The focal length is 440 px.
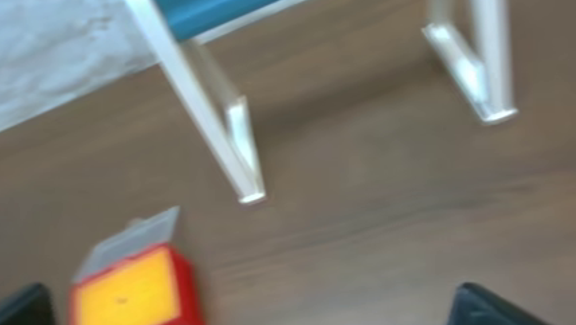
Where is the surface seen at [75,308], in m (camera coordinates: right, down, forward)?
(-0.224, 0.154, 0.448)

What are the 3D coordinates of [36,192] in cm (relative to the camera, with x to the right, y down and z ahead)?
(-38.5, 4.6, 64.3)

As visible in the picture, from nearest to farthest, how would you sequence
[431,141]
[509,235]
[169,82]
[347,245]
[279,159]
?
1. [509,235]
2. [347,245]
3. [431,141]
4. [279,159]
5. [169,82]

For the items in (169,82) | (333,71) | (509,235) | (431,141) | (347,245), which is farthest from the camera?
(169,82)

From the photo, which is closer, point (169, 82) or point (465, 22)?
point (465, 22)

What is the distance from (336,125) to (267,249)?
0.171 m

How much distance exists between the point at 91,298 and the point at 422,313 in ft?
1.079

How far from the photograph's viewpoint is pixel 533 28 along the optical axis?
527 millimetres

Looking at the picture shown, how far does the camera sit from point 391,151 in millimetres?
501

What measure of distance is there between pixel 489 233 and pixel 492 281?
1.79 inches

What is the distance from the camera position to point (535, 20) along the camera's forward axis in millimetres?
533

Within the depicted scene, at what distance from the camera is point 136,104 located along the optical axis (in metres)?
0.679

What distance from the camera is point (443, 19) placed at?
539mm

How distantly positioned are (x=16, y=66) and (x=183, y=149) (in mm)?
334

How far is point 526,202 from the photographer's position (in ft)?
1.409

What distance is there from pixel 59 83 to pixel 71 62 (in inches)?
2.07

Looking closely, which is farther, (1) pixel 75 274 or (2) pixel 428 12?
(2) pixel 428 12

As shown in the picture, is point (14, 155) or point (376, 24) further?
point (14, 155)

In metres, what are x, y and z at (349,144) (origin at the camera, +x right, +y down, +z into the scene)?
(0.071, -0.021, 0.522)

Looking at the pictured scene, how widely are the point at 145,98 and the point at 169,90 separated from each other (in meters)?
0.044

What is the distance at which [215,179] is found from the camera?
0.554 metres

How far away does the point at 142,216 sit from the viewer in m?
0.558

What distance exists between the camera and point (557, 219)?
0.413 metres
